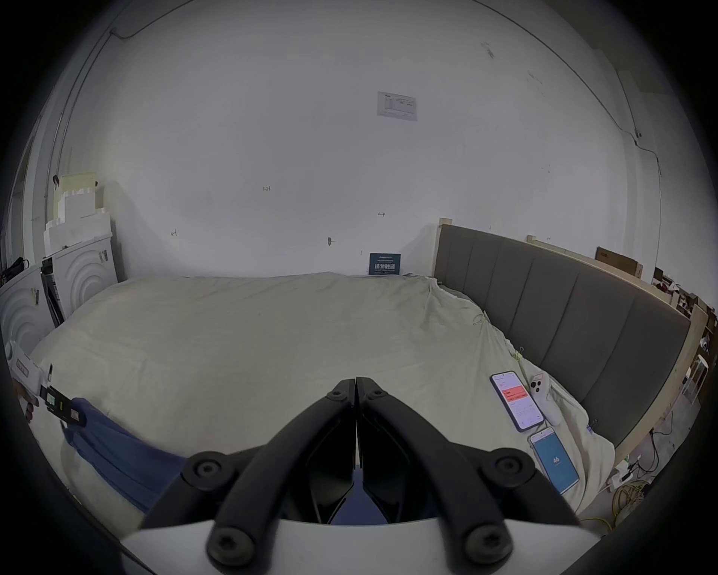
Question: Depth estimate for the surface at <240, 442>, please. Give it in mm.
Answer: Approx. 263 mm

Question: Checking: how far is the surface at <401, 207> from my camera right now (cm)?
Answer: Approx. 109.3 cm

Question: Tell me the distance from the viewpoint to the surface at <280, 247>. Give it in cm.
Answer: Approx. 108.7 cm

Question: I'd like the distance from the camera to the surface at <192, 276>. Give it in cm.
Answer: Approx. 105.8 cm

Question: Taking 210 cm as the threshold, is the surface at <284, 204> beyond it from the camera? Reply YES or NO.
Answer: NO

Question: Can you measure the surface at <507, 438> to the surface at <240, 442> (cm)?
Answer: Approx. 48.4 cm

